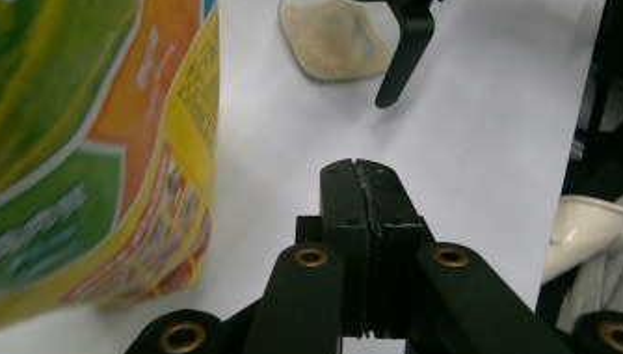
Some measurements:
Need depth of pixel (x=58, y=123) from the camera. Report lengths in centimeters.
7.0 cm
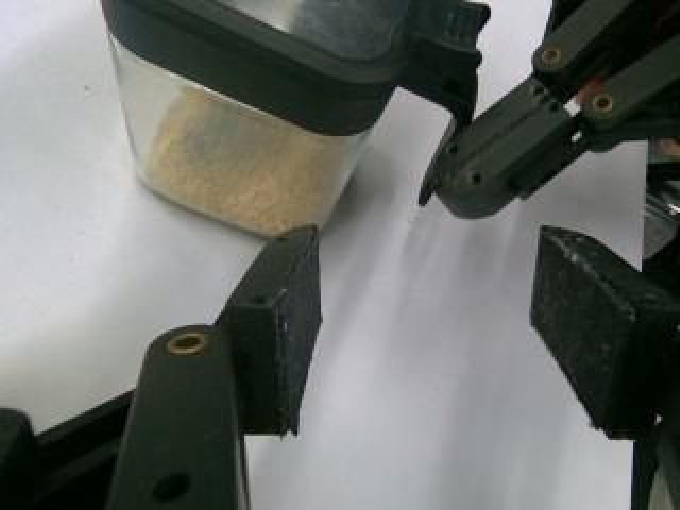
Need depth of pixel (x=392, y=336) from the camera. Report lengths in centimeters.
17.3 cm
